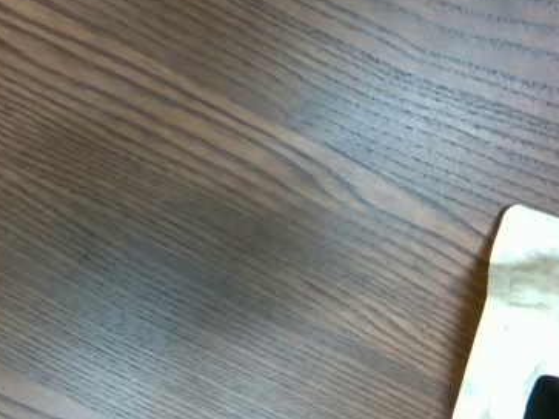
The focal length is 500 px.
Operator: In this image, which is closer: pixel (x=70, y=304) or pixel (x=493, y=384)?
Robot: pixel (x=493, y=384)
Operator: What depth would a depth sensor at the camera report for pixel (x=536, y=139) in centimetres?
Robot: 22.0 cm
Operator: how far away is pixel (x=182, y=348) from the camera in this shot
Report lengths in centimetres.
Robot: 22.8 cm
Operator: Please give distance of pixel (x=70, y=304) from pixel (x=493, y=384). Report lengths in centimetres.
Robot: 18.9 cm
